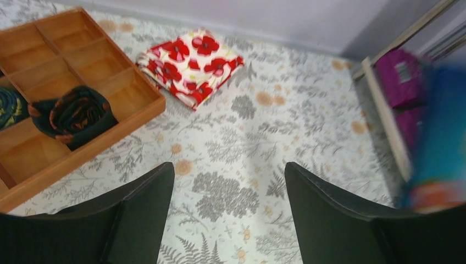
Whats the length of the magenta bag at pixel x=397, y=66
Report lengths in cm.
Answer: 14
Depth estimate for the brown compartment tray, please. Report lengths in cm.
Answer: 41
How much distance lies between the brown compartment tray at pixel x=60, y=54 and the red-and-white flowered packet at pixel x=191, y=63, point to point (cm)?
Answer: 23
